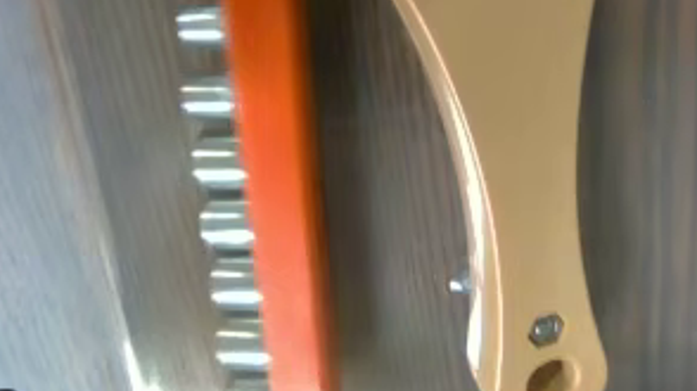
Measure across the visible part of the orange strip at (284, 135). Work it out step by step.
True size: about 1.2 cm
Opposite edges: (240, 141), (313, 132)
Size in the image = sqrt((313 - 240)^2 + (141 - 132)^2) = 74 px
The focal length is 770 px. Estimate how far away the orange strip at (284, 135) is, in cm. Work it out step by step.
Depth = focal length * true size / size in the image = 770 * 1.2 / 74 = 12.5 cm
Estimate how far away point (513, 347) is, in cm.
13.9
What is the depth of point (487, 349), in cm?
14.0
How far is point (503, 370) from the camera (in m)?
0.140
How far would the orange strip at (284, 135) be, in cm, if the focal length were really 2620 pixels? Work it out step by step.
Depth = focal length * true size / size in the image = 2620 * 1.2 / 74 = 42.5 cm
